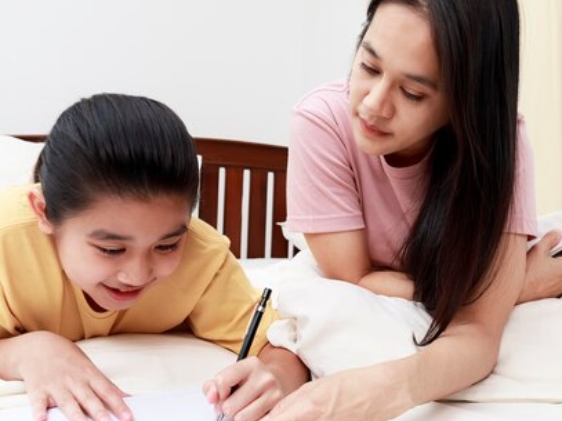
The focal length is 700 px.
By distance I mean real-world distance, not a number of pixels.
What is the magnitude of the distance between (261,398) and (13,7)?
1955mm

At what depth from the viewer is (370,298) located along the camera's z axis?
2.85 feet

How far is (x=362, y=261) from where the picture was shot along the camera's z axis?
101 centimetres

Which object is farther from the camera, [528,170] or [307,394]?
[528,170]

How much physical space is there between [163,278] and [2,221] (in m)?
0.22

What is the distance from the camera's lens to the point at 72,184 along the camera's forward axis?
839 mm

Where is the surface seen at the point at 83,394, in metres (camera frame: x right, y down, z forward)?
(-0.20, 0.18, 0.70)

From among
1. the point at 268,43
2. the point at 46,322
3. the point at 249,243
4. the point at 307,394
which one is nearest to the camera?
the point at 307,394

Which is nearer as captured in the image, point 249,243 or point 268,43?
point 249,243

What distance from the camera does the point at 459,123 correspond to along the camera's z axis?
856 millimetres

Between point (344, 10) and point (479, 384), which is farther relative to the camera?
point (344, 10)

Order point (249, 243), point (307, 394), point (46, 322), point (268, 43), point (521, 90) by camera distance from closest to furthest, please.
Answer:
point (307, 394) → point (46, 322) → point (521, 90) → point (249, 243) → point (268, 43)

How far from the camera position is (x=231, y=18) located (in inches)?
100

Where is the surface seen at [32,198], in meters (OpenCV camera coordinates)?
(-0.32, -0.02, 0.92)

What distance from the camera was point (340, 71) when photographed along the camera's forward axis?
2.51 m

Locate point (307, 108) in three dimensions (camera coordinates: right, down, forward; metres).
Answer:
(0.04, -0.15, 1.04)

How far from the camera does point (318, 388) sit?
64 cm

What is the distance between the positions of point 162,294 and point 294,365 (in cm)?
26

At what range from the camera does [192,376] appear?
892 mm

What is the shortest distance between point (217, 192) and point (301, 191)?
125 cm

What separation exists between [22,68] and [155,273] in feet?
5.39

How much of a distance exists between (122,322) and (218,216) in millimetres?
1319

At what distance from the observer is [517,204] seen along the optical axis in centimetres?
92
